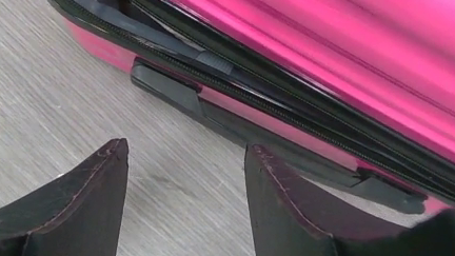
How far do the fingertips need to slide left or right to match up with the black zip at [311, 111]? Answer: right by 7.1 centimetres
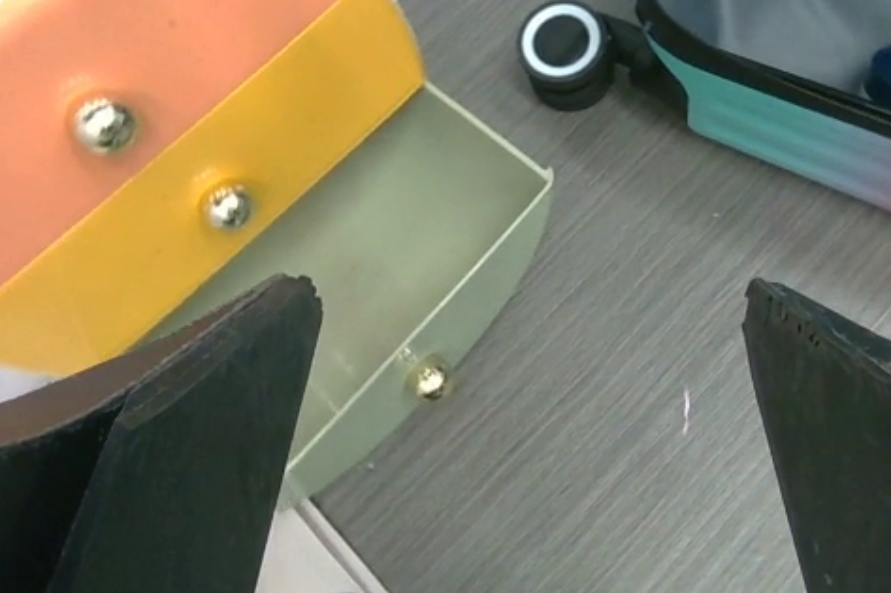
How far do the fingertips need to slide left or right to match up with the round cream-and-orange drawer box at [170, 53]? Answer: left by 13.2 centimetres
